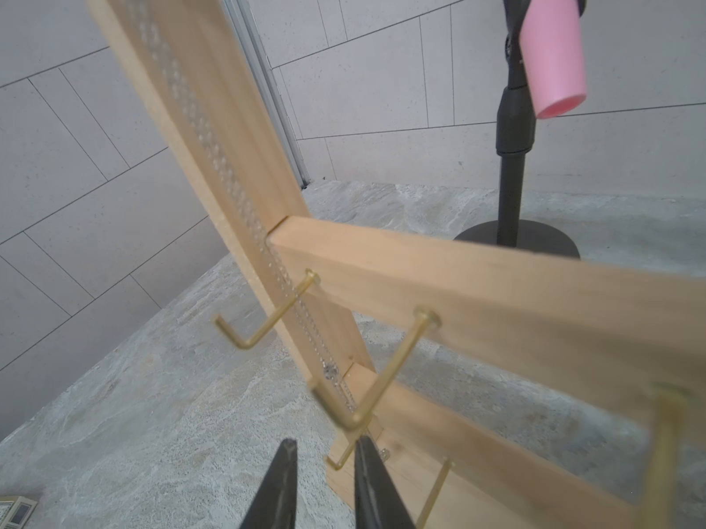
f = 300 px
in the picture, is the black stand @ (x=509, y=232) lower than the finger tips no
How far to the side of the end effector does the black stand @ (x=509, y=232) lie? 17.0 cm right
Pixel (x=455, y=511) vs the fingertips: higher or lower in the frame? lower
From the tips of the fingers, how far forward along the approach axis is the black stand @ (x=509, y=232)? 20.3 cm
